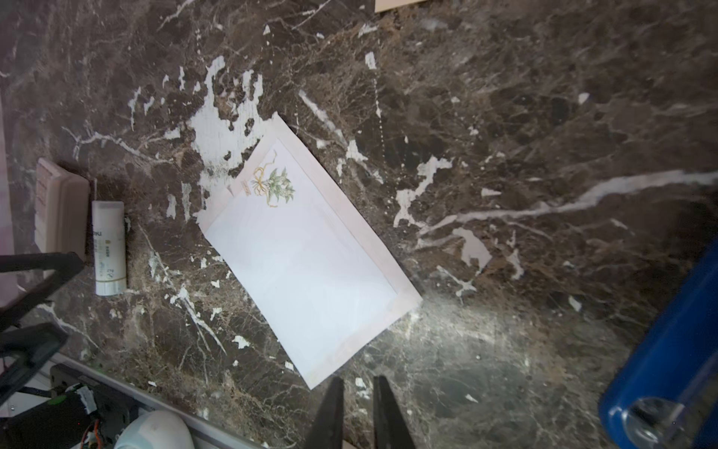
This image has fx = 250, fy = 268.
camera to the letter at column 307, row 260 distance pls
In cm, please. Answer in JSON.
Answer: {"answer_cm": 19.7}
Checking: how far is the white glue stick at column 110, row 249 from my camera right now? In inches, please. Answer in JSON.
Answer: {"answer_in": 10.8}
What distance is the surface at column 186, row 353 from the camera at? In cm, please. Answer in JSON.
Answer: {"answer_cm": 26.3}
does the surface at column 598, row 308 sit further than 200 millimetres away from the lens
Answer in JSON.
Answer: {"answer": false}
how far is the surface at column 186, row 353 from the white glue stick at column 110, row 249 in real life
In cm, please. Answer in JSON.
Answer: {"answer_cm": 13.7}
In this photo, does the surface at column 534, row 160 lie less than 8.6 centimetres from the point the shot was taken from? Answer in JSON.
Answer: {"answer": false}
